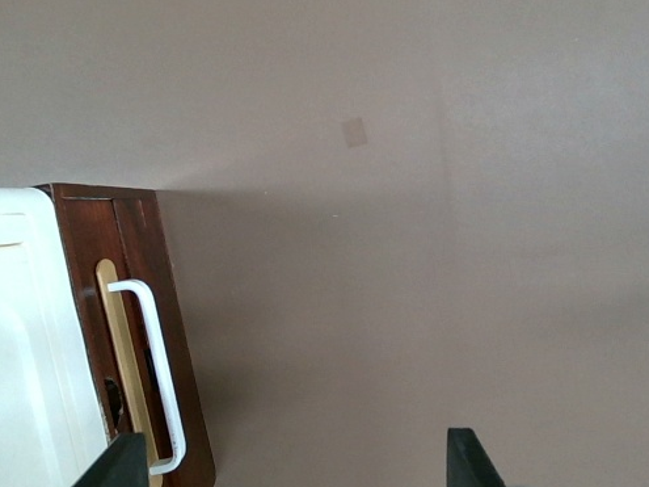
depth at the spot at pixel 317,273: 575mm
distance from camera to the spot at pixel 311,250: 573mm
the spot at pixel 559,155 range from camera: 556mm
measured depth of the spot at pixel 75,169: 573mm
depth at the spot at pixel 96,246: 421mm
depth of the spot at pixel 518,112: 553mm
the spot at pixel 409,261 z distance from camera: 571mm
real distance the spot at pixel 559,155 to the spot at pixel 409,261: 201mm
